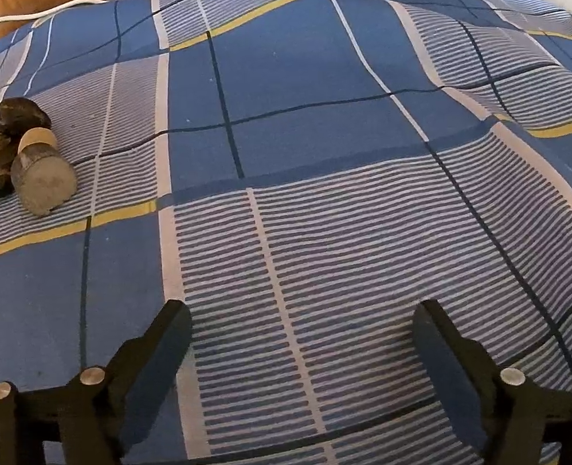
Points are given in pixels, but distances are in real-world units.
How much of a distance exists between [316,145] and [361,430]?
0.13 meters

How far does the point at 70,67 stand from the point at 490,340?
1.127 feet

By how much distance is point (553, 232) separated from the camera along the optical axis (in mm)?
114

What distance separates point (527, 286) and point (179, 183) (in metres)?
0.16

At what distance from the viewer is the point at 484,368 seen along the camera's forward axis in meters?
0.07

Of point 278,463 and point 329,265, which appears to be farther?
point 329,265

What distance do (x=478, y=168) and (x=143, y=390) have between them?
0.17 metres

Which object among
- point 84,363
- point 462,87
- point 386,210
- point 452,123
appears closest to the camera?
point 84,363

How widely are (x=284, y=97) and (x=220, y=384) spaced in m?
0.15

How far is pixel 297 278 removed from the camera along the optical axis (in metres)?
0.13

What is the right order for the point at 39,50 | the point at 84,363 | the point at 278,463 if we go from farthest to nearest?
the point at 39,50
the point at 84,363
the point at 278,463

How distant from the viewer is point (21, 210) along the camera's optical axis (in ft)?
0.52

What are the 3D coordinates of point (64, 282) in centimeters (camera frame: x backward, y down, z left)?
(-13.3, 2.4, 9.8)

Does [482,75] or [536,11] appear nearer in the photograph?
[482,75]

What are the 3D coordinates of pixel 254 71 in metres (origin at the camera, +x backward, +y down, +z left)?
(-0.208, -0.102, 0.021)

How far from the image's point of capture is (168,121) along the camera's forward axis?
0.610 ft

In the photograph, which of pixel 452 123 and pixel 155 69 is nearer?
pixel 452 123

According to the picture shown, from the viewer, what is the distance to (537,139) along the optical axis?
164mm

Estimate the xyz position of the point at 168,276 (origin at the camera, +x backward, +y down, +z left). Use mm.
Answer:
(-132, 18, 46)

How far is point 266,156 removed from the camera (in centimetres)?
16.6

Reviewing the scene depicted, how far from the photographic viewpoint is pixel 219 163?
0.17 metres

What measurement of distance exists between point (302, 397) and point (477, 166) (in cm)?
13.2

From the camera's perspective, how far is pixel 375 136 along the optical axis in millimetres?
171
